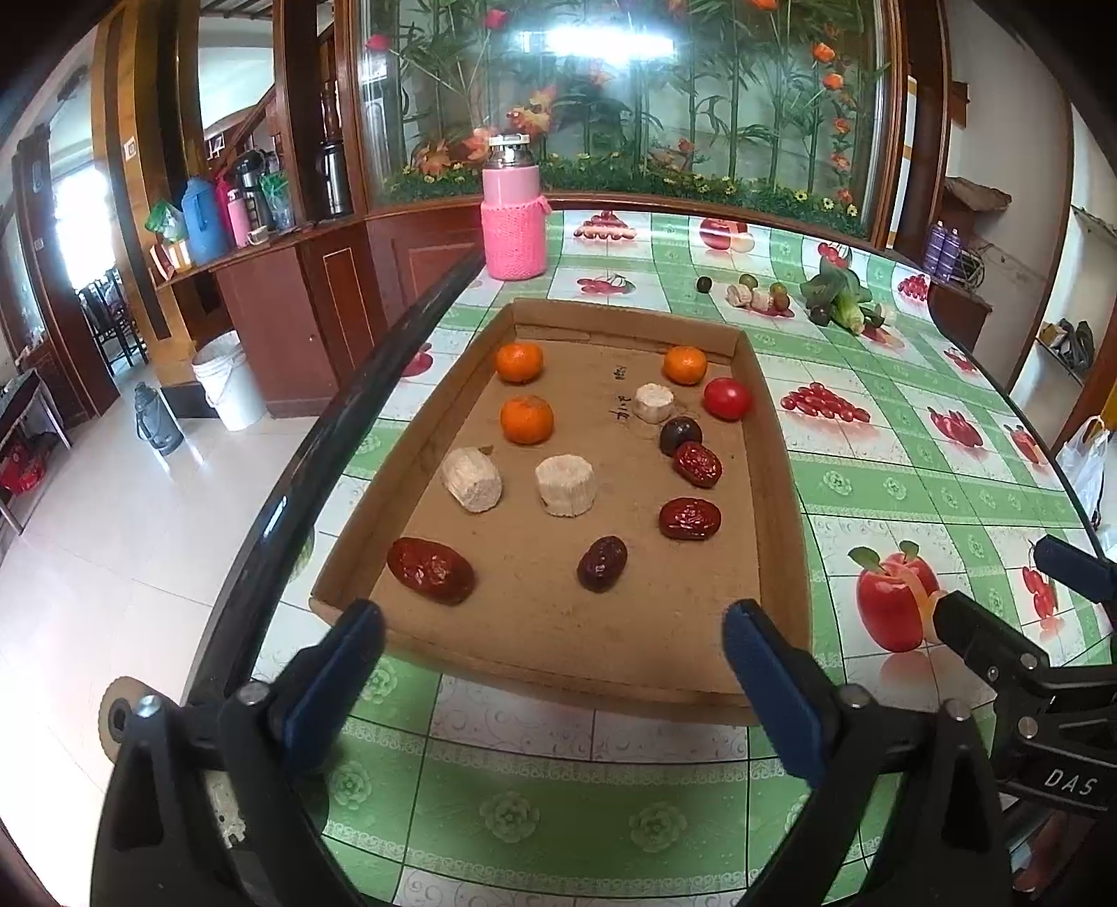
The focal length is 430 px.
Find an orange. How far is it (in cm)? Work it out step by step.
Position in the image: (525, 417)
Edge pixels: (500, 420), (553, 420)
Apparent span = 553 - 500 = 53 px
Real span ≈ 3.3 cm
Distance = focal length × real span / apparent span = 430 × 3.3 / 53 = 26.8 cm
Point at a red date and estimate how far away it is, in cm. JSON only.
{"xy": [428, 568], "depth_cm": 18.4}
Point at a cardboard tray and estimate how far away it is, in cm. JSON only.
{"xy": [641, 647], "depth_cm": 17.7}
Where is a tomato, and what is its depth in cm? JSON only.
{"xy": [727, 398], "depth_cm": 27.4}
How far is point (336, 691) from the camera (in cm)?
7.2
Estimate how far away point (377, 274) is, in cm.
128.5
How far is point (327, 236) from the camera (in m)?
1.084
